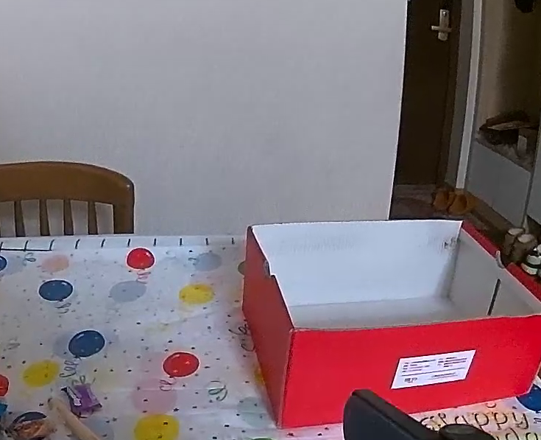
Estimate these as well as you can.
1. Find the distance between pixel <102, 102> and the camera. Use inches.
52.2 in.
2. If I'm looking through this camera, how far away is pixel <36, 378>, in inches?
19.2 in.
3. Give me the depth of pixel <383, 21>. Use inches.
54.8 in.
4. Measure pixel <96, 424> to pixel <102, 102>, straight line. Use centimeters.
104.2 cm.
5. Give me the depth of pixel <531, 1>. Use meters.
2.795 m.
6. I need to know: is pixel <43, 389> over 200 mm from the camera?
Yes.
